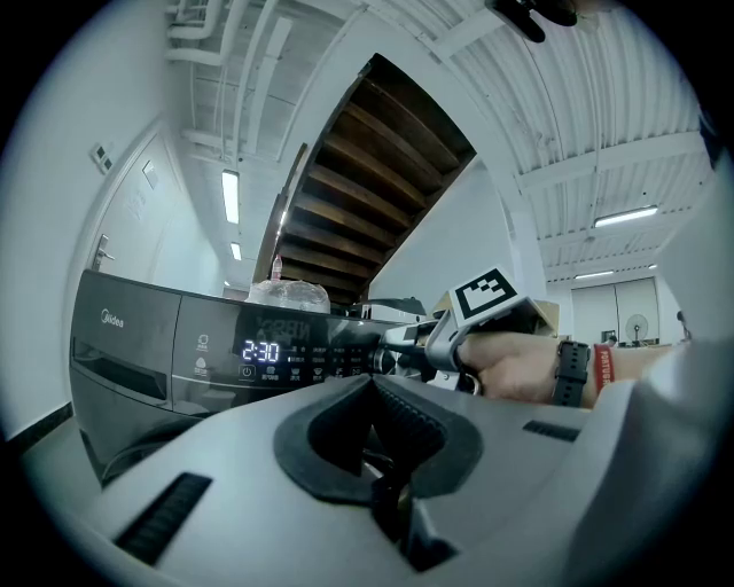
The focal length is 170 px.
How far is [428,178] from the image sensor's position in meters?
1.431

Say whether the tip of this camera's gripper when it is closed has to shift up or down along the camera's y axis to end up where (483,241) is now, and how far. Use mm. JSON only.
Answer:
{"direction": "up", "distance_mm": 483}

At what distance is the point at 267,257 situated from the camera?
1.611 m

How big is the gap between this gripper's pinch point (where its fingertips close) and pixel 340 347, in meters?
0.118

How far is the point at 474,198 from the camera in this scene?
4.476ft

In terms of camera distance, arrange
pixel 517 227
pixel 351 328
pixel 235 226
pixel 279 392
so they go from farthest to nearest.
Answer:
pixel 235 226
pixel 517 227
pixel 351 328
pixel 279 392

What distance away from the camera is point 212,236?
265.5 centimetres

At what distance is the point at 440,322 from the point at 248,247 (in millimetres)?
4564

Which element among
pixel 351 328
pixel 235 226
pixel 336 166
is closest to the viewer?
pixel 351 328

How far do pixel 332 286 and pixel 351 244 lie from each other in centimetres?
61.3

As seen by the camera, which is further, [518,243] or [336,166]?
[518,243]

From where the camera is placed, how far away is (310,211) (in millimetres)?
1387

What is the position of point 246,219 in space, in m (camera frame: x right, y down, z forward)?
(-2.137, -1.272, 2.528)

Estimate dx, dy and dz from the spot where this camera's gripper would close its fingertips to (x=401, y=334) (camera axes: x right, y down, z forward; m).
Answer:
(0.033, -0.002, 0.096)

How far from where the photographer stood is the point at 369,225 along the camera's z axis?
5.718 feet

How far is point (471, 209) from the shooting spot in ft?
4.506

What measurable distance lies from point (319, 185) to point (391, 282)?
4.271 ft

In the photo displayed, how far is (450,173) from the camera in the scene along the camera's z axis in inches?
56.84

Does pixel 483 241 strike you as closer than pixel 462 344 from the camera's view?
No

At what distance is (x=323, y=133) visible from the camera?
94.9cm

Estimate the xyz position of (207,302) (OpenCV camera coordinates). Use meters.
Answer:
(-0.174, 0.011, 0.147)

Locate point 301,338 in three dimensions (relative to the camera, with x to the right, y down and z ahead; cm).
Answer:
(-8.0, 5.5, 19.3)

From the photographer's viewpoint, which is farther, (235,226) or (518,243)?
(235,226)

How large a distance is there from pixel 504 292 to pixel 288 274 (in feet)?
6.580

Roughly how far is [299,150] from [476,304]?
1.885 metres

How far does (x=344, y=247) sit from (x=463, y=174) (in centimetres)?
147.9

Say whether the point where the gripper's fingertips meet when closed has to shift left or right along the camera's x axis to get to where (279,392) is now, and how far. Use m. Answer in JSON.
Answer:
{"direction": "left", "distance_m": 0.108}
